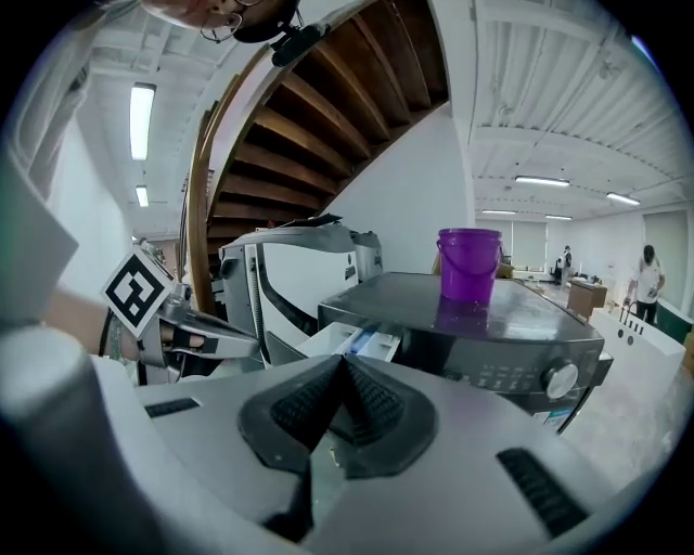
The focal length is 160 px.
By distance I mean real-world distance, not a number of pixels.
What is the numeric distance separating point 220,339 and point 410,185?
1.815m

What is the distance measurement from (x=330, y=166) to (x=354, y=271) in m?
1.204

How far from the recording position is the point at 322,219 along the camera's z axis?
76.1 cm

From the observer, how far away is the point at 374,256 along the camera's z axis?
1.371 metres

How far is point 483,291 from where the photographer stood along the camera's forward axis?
13.01 inches

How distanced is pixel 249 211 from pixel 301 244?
1.236 metres

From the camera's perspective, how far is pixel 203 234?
1077mm

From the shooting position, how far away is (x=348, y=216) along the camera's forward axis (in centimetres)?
183.6

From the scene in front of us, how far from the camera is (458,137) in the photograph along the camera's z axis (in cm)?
114.8

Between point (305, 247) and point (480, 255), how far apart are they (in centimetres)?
54.4

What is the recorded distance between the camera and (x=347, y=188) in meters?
1.762

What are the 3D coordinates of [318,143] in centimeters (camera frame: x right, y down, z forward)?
(-26.2, -112.6, 117.1)

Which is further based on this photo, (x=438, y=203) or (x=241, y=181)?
(x=438, y=203)

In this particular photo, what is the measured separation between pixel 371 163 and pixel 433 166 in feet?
2.129

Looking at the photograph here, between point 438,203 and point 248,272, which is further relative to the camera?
point 438,203

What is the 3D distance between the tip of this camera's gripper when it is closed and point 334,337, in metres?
0.244

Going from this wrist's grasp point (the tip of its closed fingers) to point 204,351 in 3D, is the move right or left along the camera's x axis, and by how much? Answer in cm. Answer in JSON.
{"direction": "left", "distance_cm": 14.9}

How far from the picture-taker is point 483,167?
232.8 cm

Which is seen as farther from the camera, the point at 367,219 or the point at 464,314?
the point at 367,219

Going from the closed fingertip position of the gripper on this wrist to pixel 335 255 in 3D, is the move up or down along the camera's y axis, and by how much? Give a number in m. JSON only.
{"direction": "up", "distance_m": 0.133}

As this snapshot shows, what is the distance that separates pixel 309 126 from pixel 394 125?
2.992 feet

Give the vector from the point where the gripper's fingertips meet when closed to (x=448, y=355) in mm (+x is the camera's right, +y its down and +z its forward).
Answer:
(171, 79, 123)

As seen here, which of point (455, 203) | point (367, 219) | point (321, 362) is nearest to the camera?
point (321, 362)

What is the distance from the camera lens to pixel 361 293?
461mm

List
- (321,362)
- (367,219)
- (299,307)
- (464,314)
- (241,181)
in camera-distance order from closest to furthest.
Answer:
(321,362) < (464,314) < (299,307) < (241,181) < (367,219)

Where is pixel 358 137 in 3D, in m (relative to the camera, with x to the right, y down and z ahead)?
(0.089, -1.290, 1.264)

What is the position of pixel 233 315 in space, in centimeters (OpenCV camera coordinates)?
(-61.8, 22.1, 76.0)
